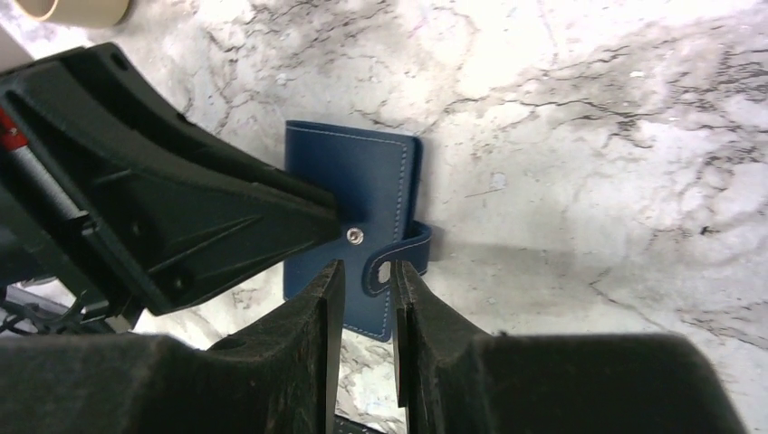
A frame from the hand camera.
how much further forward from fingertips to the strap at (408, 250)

approximately 21 mm

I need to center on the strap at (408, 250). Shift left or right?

right

